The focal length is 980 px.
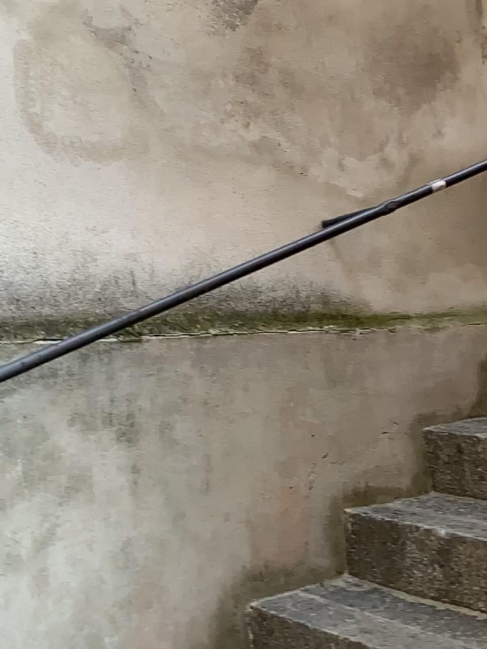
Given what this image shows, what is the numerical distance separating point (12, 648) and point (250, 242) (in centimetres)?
107

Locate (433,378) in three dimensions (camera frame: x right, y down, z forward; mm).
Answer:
(510, 145, 2695)

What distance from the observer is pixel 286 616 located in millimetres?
2159

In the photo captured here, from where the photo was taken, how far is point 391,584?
7.61 ft

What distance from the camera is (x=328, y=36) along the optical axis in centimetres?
269

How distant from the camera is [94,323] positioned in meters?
2.08

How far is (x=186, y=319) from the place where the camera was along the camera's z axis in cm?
222

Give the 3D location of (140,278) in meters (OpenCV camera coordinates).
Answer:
(-0.23, -0.11, 2.21)

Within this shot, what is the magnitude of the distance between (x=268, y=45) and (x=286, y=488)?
3.76ft

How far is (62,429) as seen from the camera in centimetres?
202

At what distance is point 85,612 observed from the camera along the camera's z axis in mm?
2012

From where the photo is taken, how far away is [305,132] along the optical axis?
2.59 m

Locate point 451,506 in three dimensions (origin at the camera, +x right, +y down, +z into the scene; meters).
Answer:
(0.49, 0.43, 2.39)

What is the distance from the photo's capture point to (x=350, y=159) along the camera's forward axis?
266 centimetres

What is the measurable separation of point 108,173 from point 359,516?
1.00m
